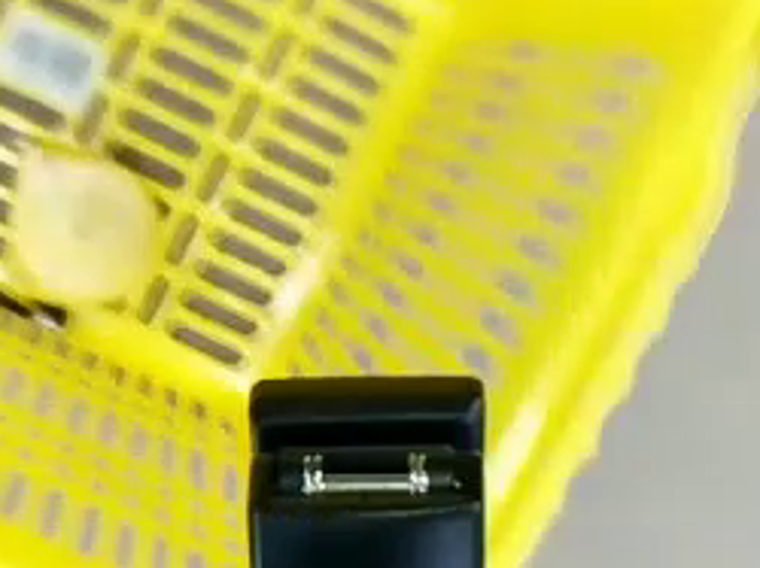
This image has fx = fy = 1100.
**Question:** If the goal is to get the round yellow tape measure farther from the photo's vertical midline, should I tap its right or left side?
(A) left (B) right
**Answer:** (B)

**Question:** Could the gripper sweep through the whole right half of the photo and hit the round yellow tape measure?
(A) no (B) yes
**Answer:** (A)

